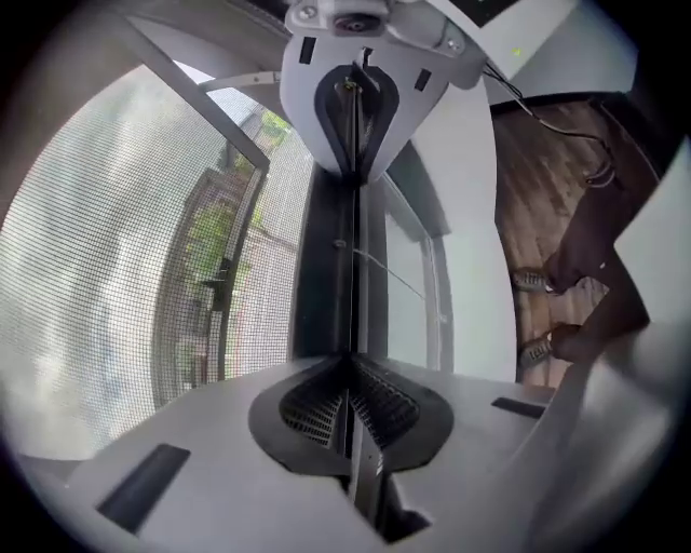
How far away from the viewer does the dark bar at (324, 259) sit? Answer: about 4.8in
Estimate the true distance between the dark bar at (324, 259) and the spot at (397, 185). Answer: about 21.8in
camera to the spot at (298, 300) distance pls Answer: about 4.3in
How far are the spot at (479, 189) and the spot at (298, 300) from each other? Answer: about 27.6in
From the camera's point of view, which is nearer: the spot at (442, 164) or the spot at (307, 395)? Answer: the spot at (307, 395)
